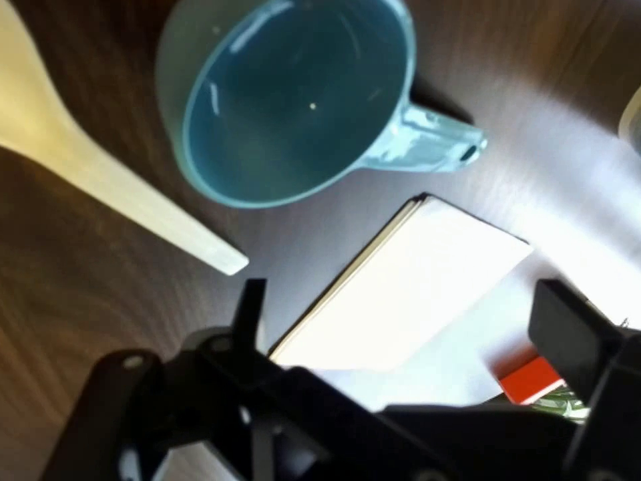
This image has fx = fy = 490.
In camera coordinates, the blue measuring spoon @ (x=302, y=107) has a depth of 5.2 inches.
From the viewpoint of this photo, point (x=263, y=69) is 4.8 inches away.
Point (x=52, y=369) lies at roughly 7.5 inches from the camera.
